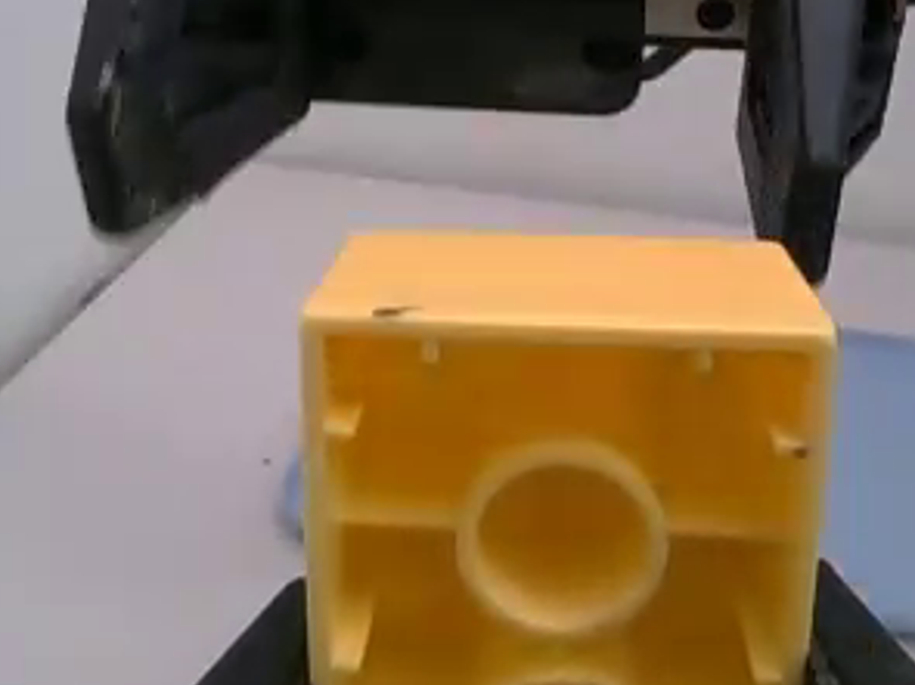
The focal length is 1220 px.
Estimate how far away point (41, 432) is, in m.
0.629
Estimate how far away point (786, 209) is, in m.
0.116
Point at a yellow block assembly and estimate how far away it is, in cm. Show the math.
Pixel: (566, 432)
Edges: (311, 581), (811, 581)
Size in the image = 811 - 311 = 500 px
Actual size ~ 3.2 cm
Depth = focal length * actual size / size in the image = 1220 * 3.2 / 500 = 7.8 cm
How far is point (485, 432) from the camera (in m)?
0.077
